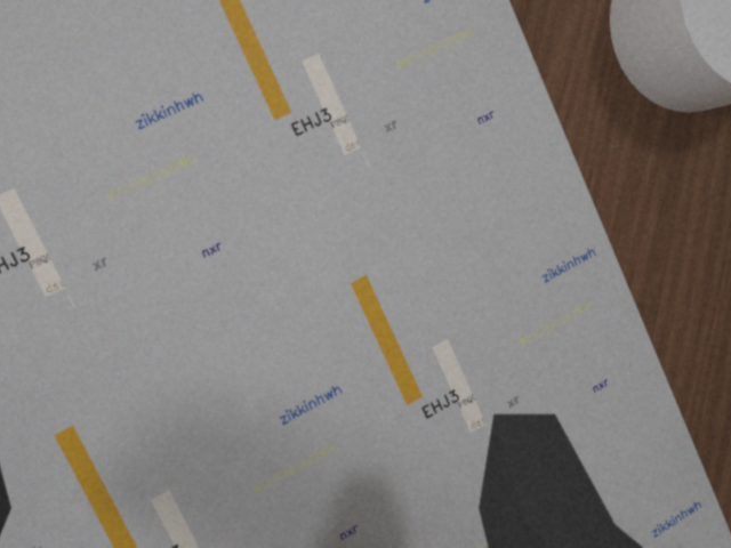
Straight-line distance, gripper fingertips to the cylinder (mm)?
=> 116 mm
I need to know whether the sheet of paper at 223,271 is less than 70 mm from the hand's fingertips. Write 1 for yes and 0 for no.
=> 1
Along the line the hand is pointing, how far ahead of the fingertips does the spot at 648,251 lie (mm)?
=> 61 mm
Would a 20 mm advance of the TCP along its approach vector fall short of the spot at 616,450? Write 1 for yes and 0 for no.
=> 1
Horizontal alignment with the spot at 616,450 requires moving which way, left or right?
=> right
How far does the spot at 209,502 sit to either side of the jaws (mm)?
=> 9 mm left
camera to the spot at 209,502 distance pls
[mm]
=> 155 mm
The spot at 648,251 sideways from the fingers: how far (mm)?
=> 86 mm right
